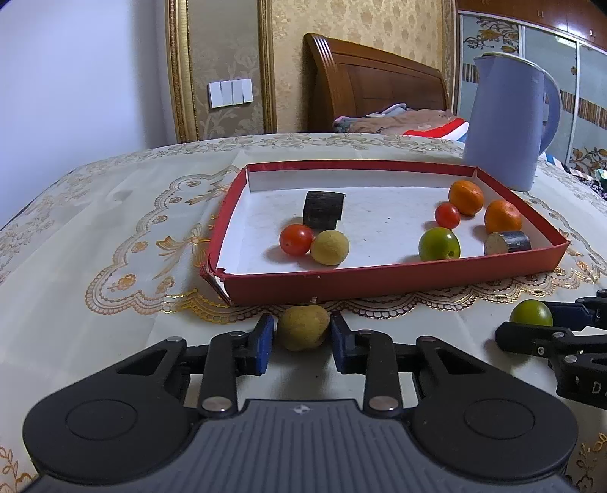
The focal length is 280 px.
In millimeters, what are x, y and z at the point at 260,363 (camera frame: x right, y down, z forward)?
(-15, 41, 99)

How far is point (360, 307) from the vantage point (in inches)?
7.23

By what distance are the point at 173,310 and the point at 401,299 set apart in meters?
0.158

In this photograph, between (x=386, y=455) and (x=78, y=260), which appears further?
(x=78, y=260)

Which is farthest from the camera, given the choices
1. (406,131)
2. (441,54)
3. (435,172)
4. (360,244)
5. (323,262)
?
(441,54)

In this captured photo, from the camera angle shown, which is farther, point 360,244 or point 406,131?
point 406,131

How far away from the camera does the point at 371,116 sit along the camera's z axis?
1255mm

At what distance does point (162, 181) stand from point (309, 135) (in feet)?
1.078

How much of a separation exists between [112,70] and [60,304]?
805mm

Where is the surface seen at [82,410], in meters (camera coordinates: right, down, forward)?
(-0.053, 0.038, 0.045)

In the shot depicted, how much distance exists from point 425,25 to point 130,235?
2633mm

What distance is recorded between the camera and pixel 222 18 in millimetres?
674

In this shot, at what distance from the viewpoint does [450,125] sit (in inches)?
54.20

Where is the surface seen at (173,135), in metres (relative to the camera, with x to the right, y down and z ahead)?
(-0.409, -0.375, 0.792)

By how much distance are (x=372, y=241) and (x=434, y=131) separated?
1270mm

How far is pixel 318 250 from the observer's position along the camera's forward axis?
0.687ft

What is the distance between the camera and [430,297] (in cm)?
18.8

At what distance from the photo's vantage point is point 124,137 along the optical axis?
718 millimetres

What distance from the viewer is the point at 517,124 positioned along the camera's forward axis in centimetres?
32.2

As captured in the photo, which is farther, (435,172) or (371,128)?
(371,128)

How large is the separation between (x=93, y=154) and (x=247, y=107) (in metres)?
0.554

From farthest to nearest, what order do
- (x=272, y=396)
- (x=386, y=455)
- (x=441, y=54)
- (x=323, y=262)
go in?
(x=441, y=54) → (x=323, y=262) → (x=272, y=396) → (x=386, y=455)

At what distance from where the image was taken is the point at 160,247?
9.64 inches
